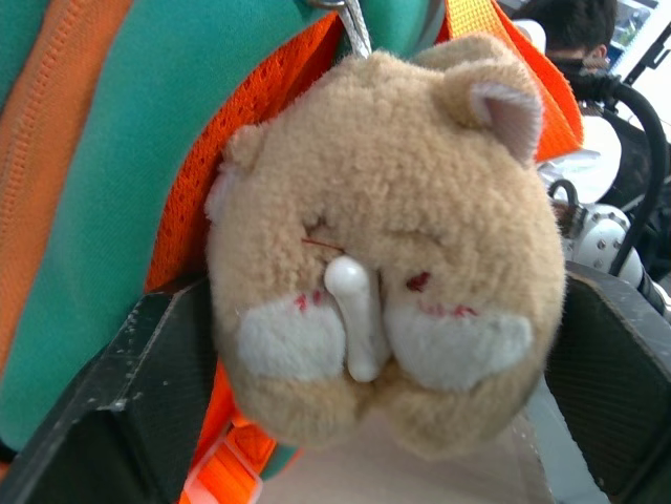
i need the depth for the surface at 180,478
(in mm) 72 mm
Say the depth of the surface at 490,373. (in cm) 6.7 cm
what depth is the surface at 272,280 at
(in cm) 7.0 cm
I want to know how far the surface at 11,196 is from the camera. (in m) 0.078 m
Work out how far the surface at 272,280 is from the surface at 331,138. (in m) 0.026 m
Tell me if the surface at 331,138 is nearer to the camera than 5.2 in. Yes
